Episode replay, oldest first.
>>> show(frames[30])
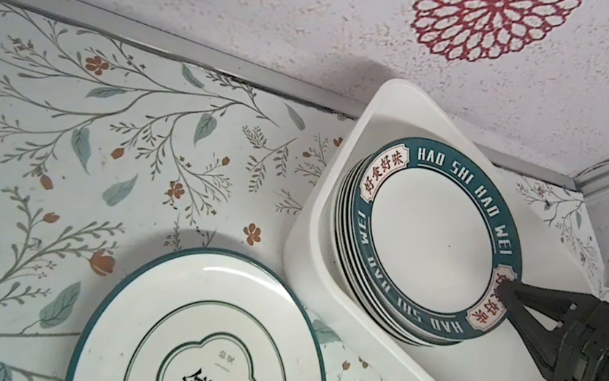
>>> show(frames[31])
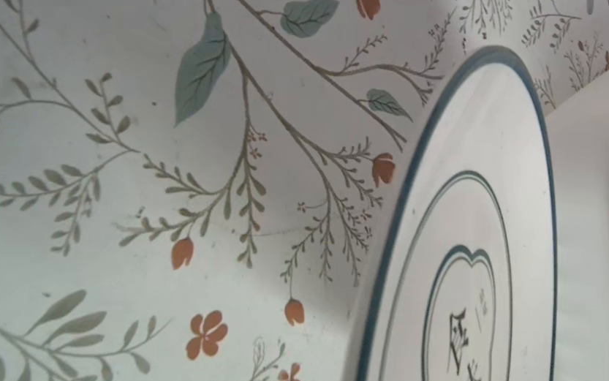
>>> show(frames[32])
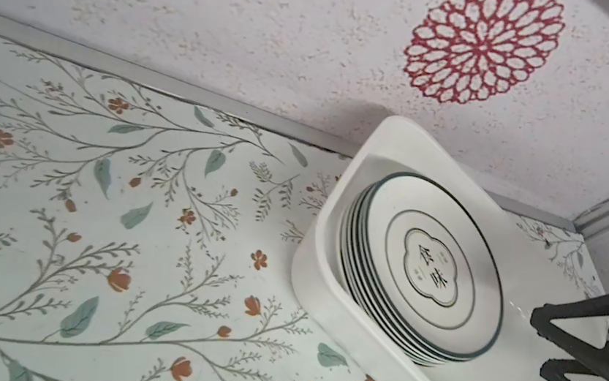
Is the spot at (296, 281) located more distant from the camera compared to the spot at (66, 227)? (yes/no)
yes

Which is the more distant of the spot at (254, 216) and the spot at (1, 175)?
the spot at (254, 216)

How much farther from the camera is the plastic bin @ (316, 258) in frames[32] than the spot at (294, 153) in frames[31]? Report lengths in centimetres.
18.1 cm

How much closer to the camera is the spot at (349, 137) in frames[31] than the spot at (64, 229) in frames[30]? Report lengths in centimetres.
12.7 cm

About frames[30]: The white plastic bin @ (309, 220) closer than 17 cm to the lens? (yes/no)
no

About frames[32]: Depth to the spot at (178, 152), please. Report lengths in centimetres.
approx. 44.1 cm

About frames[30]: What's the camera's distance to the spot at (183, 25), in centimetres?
approx. 45.3 cm

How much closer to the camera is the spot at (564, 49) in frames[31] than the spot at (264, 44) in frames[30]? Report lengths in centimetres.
16.6 cm

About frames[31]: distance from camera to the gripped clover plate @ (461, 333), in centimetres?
approx. 15.3 cm

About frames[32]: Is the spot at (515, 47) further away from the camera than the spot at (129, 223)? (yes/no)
yes

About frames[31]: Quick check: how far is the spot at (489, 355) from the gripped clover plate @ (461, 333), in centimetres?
approx. 2.6 cm

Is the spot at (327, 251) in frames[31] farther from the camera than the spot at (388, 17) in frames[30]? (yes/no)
no

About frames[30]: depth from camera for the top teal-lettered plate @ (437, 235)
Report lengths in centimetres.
approx. 46.4 cm

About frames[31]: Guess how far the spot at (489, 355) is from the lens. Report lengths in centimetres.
approx. 16.9 cm

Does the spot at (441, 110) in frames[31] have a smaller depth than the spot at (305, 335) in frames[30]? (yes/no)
yes

